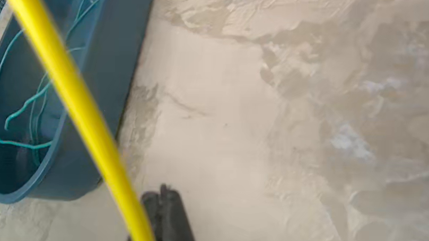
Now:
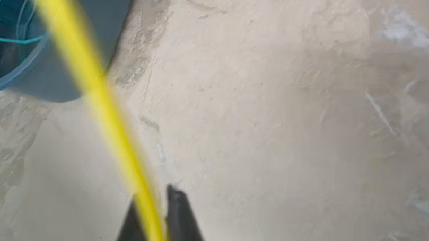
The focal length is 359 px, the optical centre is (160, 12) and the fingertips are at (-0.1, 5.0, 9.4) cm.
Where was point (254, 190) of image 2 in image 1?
out of view
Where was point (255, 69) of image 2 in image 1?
[230, 172]
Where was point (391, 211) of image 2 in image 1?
out of view
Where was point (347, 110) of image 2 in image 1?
[305, 217]
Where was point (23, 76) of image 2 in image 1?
[33, 188]
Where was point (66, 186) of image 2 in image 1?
out of view
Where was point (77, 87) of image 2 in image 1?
[83, 185]
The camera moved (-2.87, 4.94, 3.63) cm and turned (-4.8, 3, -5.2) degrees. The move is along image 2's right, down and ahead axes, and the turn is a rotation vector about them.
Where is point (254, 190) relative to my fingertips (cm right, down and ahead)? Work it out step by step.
Match in image 1: out of view, so can't triangulate
Depth by eye ≈ 17.2 cm
Right of the camera ≈ 4.5 cm
Down from the camera ≈ 8.0 cm
Offset = (right, down, depth) - fingertips = (4.5, 8.0, 17.2) - (-0.1, 5.0, 9.4) = (4.6, 3.0, 7.8) cm
Between the fingers? no
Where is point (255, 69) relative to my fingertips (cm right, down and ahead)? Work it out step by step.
Match in image 1: (230, 172)
Lens distortion: small, but non-square pixels can throw off triangulation
Depth by eye ≈ 20.0 cm
Right of the camera ≈ 5.3 cm
Down from the camera ≈ 3.0 cm
Offset = (right, down, depth) - fingertips = (5.3, 3.0, 20.0) - (-0.1, 5.0, 9.4) = (5.4, -2.0, 10.6) cm
Between the fingers? no
